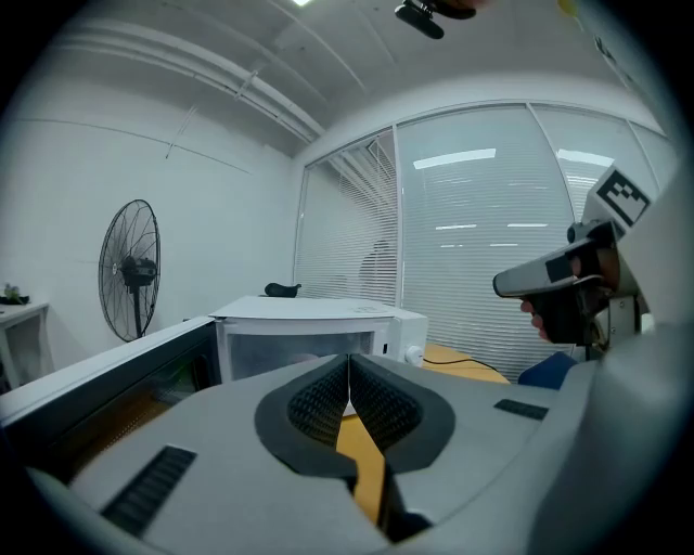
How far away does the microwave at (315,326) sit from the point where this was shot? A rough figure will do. Approximately 0.29 m
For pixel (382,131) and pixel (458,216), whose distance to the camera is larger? Pixel (382,131)
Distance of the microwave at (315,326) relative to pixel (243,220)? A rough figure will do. Approximately 1.67 m
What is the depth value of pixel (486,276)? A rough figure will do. Approximately 0.75 m
